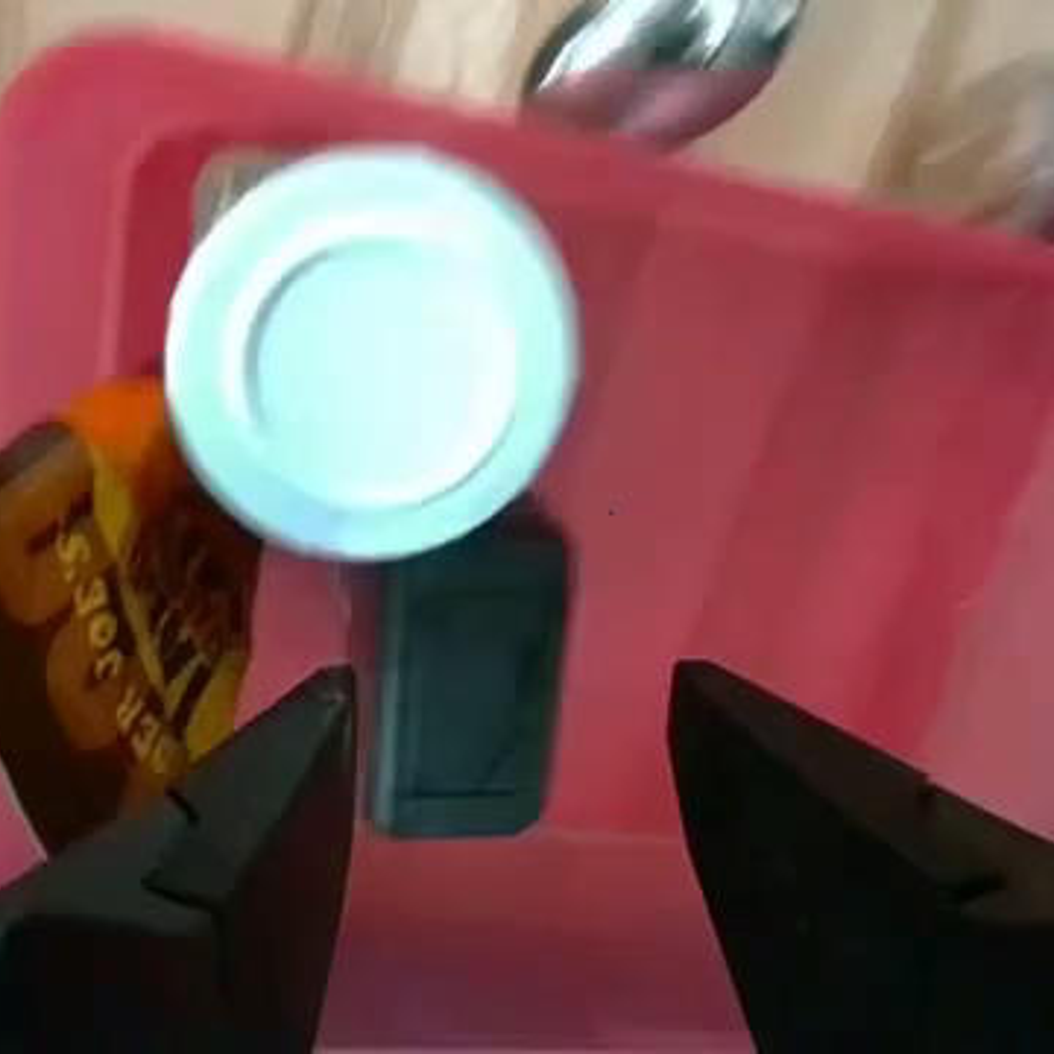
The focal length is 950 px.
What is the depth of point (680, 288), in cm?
21.6
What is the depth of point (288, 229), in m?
0.097
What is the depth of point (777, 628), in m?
0.256
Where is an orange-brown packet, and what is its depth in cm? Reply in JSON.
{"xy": [86, 633], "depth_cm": 11.7}
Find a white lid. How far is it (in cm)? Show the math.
Location: (373, 349)
Edges: (165, 355), (578, 355)
Apparent size = 578 − 165 = 413 px
True size ≈ 4.4 cm
Distance from the camera = focal length × true size ÷ apparent size = 950 × 4.4 ÷ 413 = 10.1 cm
